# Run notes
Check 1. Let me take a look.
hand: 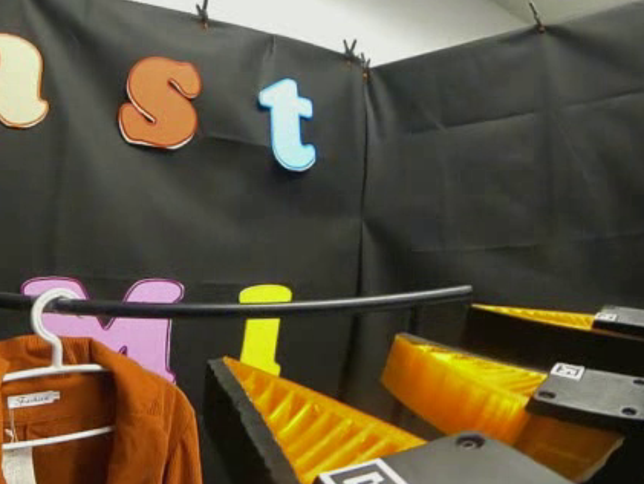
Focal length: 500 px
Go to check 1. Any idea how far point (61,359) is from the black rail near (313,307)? 25.0 centimeters
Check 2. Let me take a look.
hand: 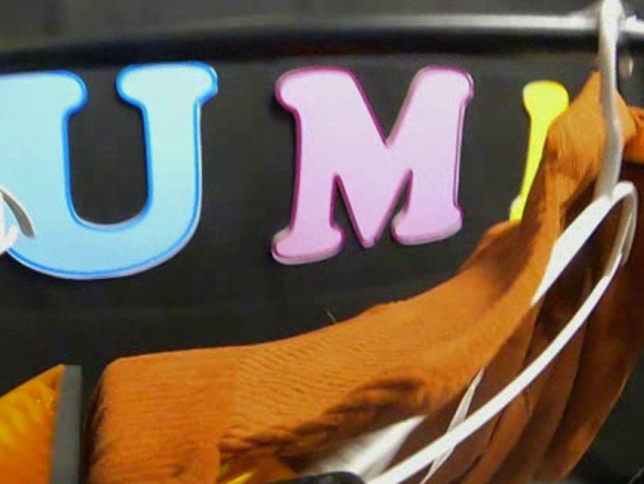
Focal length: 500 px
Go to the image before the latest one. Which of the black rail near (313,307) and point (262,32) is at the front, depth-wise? the black rail near (313,307)
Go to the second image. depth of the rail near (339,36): 17.7 centimeters
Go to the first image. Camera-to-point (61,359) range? 42.5 centimeters
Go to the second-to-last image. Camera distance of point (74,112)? 89.4 centimeters
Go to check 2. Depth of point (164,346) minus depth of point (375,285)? -12.3 centimeters
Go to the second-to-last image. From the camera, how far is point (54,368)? 41.9 centimeters
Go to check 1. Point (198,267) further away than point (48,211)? yes
